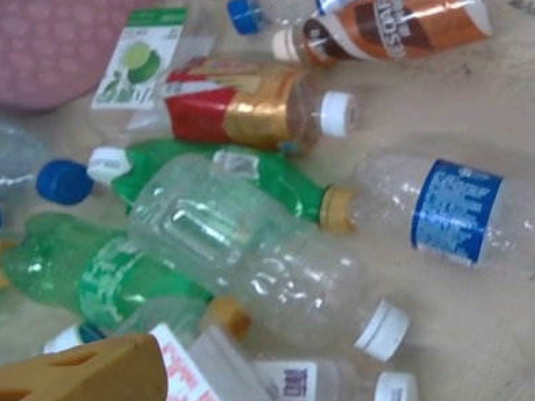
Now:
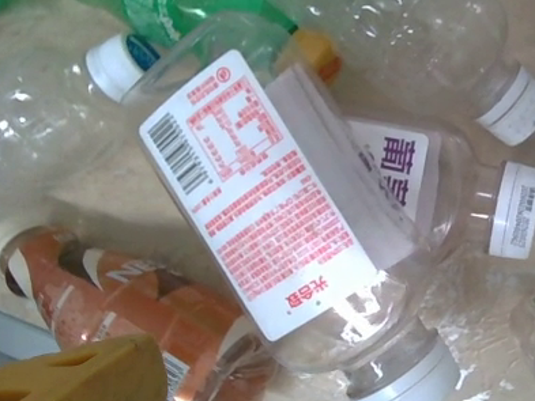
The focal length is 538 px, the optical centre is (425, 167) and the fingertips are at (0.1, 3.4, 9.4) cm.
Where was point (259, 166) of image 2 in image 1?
out of view
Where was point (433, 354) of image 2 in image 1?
out of view
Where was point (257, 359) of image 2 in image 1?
out of view
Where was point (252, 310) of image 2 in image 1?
out of view
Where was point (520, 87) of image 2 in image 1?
[381, 314]
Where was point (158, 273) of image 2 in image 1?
out of view
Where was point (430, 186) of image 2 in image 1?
out of view
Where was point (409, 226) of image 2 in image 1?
out of view
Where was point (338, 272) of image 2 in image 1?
out of view
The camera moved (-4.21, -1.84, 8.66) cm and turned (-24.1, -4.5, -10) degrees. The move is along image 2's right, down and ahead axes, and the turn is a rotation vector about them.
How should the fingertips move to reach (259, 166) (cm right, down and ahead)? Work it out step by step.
Same point in image 1: out of view, so can't triangulate
Estimated depth ≈ 18.2 cm
Right of the camera = (x - centre x) · depth / focal length = (259 - 425) · 18.2 / 538 = -5.6 cm
Down from the camera = (y - centre y) · depth / focal length = (166 - 167) · 18.2 / 538 = 0.0 cm
From the fingertips = (right, down, depth) - fingertips = (-5.6, 0.0, 18.2) - (0.1, 3.4, 9.4) = (-5.7, -3.4, 8.8) cm
Between the fingers? no
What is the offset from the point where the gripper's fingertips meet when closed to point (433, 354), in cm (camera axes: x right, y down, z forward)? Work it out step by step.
Same point in image 1: out of view, so can't triangulate
Estimated depth ≈ 19.3 cm
Right of the camera = (x - centre x) · depth / focal length = (433 - 425) · 19.3 / 538 = 0.3 cm
Down from the camera = (y - centre y) · depth / focal length = (354 - 167) · 19.3 / 538 = 6.7 cm
From the fingertips = (right, down, depth) - fingertips = (0.3, 6.7, 19.3) - (0.1, 3.4, 9.4) = (0.2, 3.3, 9.9) cm
Between the fingers? no
